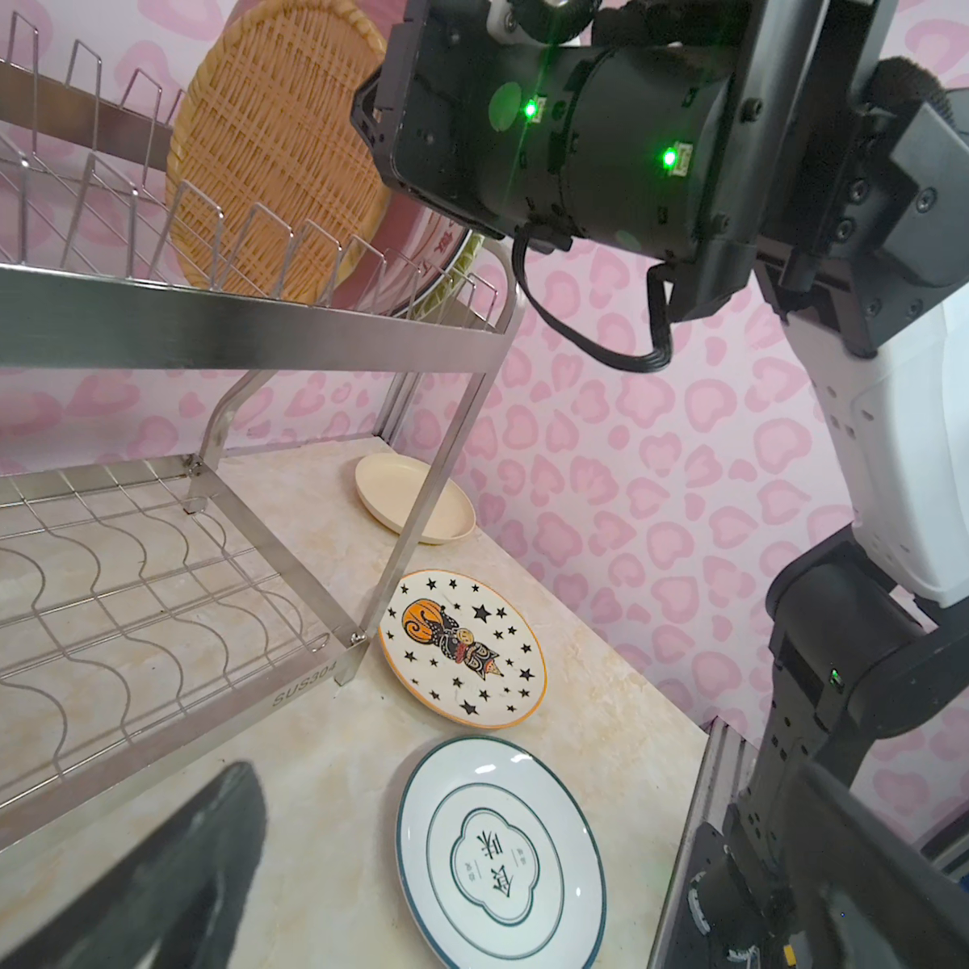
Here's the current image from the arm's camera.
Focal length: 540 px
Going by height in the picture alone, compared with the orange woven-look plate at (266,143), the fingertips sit lower.
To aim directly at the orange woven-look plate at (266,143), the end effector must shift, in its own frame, up.
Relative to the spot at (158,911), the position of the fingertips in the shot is higher.
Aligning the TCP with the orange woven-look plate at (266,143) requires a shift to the left.
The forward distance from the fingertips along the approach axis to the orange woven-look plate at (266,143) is 33.4 centimeters.
